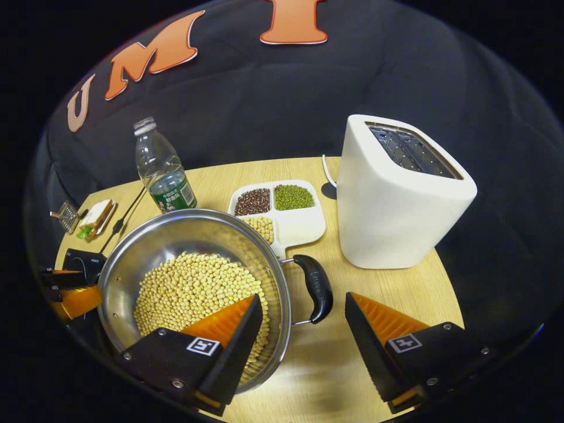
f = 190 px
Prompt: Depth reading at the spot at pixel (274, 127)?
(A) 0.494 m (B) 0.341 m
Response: A

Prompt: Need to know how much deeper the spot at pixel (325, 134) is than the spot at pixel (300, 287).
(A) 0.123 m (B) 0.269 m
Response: B

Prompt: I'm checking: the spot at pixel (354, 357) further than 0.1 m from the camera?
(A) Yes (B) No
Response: A

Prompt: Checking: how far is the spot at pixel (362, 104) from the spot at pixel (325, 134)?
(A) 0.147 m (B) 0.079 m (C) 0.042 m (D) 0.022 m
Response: A

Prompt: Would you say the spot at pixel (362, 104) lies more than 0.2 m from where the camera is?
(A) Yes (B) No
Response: A

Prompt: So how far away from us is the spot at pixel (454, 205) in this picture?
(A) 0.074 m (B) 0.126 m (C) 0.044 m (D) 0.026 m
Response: B

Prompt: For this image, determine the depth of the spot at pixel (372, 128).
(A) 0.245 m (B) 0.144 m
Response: A

